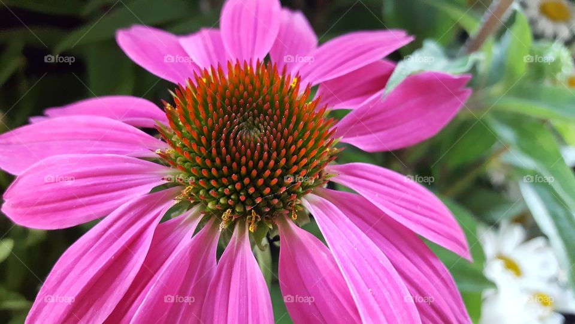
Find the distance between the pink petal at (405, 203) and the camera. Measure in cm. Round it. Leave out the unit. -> 12
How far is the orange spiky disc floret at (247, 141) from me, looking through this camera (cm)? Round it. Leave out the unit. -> 12
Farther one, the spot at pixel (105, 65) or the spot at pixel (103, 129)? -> spot at pixel (105, 65)
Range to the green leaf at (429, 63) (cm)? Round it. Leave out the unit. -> 13
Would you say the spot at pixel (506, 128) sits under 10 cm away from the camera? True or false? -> false
